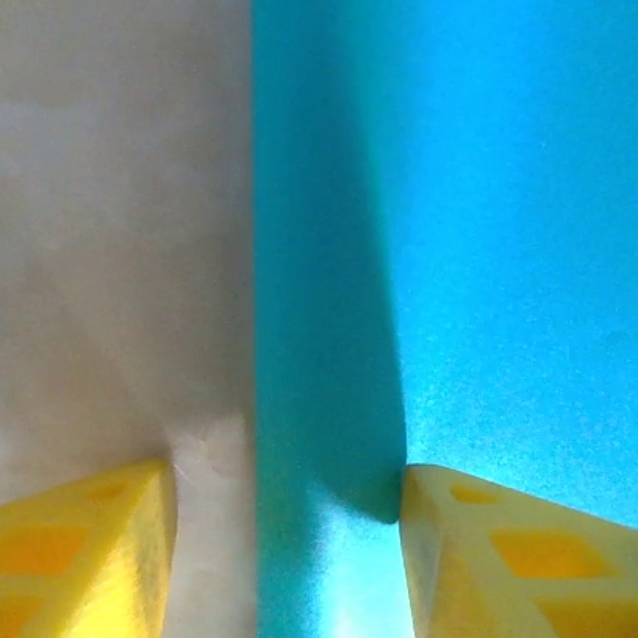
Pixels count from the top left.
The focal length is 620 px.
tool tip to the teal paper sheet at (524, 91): 7 centimetres
